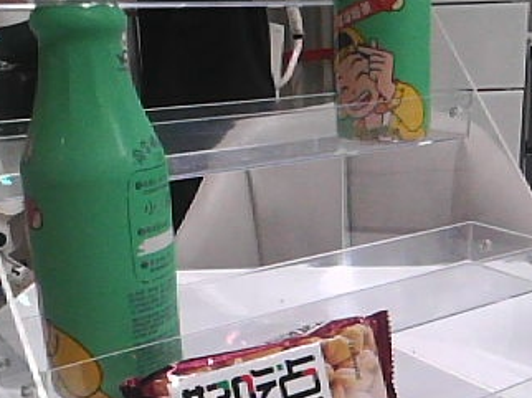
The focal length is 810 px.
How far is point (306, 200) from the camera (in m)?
1.075
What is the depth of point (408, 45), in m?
0.527
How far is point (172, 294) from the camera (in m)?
0.396
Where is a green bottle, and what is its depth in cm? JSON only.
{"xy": [95, 159], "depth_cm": 35.2}
